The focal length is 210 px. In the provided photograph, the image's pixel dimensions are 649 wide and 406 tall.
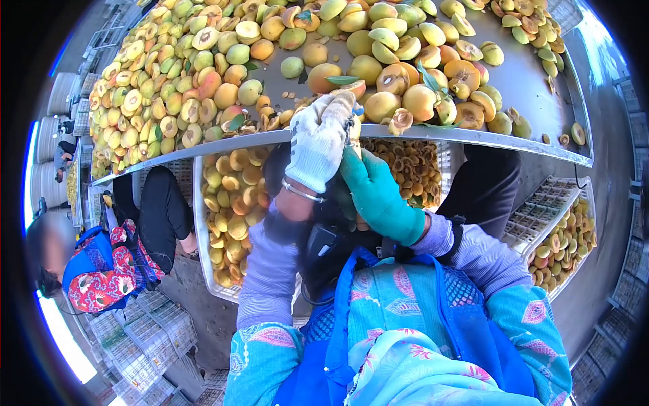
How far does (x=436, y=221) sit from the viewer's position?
0.232 m

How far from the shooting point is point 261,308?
0.242 meters

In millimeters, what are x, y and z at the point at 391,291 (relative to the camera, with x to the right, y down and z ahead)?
(63, 107, 235)

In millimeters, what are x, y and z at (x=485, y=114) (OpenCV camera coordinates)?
(257, -159, 275)

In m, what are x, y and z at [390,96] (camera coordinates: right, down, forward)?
(0.075, -0.162, 0.275)

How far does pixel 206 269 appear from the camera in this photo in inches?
23.74

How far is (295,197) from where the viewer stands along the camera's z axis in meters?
0.231

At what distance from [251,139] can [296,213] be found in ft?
0.664

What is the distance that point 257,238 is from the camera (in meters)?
0.251

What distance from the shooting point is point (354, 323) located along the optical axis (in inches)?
8.09

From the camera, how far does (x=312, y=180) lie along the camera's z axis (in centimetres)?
22.0

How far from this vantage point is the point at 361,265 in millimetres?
328

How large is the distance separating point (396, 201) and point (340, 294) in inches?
4.52

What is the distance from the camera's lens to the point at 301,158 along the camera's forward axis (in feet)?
0.700
